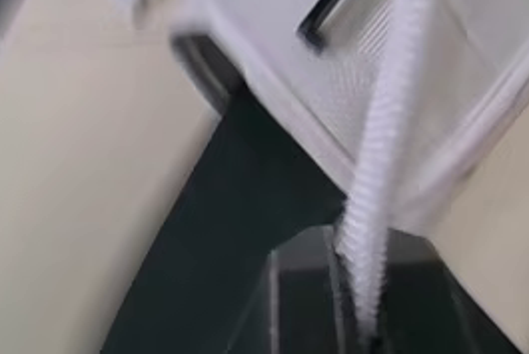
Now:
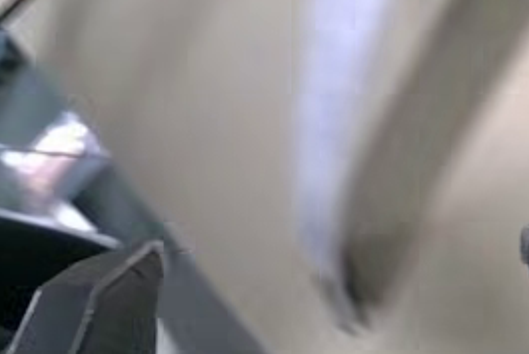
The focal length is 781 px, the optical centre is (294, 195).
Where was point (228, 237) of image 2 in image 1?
out of view
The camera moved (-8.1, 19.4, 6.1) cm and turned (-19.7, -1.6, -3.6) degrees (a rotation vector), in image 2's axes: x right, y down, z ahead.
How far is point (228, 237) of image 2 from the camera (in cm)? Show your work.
Match in image 1: out of view, so can't triangulate
Depth: about 19.4 cm
